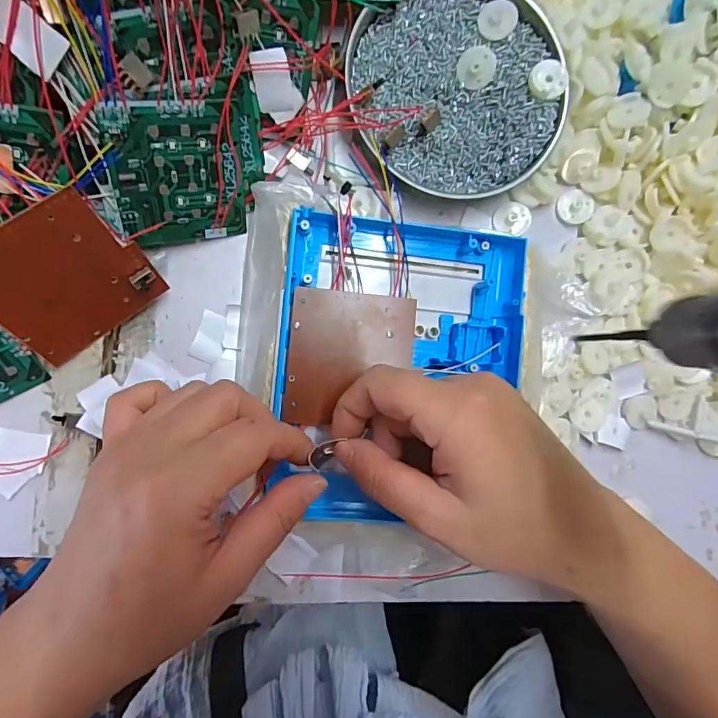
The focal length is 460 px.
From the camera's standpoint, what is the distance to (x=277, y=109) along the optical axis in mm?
257

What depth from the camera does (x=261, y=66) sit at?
0.240 meters

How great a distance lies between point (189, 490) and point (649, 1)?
385 millimetres

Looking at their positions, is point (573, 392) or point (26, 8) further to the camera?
point (573, 392)

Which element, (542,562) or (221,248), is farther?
(221,248)

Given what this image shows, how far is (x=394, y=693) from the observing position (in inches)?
9.90

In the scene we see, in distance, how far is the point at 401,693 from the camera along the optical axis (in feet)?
0.830

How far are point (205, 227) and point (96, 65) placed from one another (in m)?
0.088

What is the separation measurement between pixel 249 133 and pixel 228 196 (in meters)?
0.036

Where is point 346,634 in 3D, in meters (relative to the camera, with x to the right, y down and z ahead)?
(-0.010, 0.199, 0.331)

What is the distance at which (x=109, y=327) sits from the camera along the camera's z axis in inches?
9.88

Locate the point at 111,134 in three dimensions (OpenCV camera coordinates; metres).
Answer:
(-0.119, -0.109, 0.215)

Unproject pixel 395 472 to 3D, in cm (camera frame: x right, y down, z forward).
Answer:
(1.6, 4.9, 19.8)

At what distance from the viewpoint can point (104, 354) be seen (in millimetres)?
254

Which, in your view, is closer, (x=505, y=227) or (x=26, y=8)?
(x=26, y=8)

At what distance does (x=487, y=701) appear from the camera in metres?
0.319

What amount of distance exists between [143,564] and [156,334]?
0.149 metres

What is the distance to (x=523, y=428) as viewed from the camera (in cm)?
19.0

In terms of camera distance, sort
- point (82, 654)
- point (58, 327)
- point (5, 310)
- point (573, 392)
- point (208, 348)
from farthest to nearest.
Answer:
point (573, 392)
point (208, 348)
point (58, 327)
point (5, 310)
point (82, 654)

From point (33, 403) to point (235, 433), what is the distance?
0.142 meters

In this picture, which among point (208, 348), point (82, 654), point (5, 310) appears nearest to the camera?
point (82, 654)

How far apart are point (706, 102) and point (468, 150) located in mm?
144

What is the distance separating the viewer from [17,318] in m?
0.218
